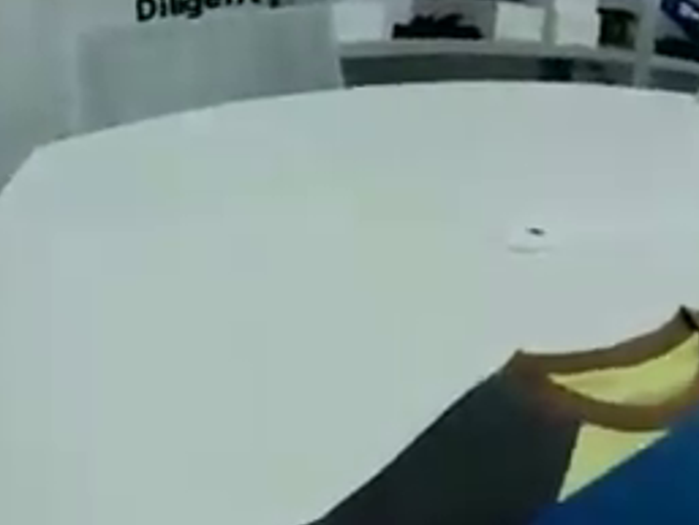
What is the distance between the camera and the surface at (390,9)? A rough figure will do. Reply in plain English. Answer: The z-distance from the camera to the surface at (390,9) is 215 cm.
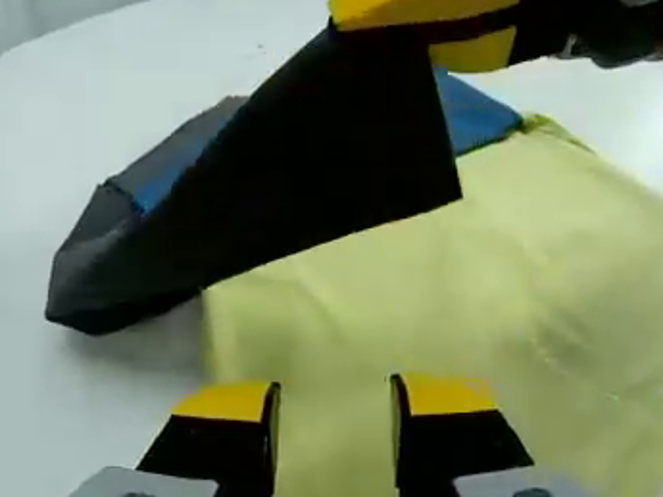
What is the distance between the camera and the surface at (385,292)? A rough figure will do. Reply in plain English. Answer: The z-distance from the camera to the surface at (385,292) is 22 cm.
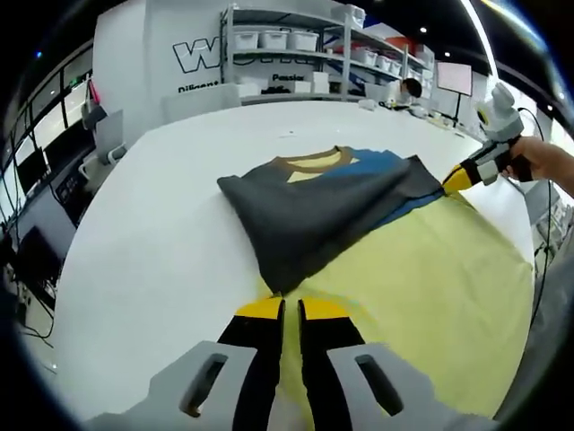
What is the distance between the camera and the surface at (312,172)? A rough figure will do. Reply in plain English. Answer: The z-distance from the camera to the surface at (312,172) is 26 cm.
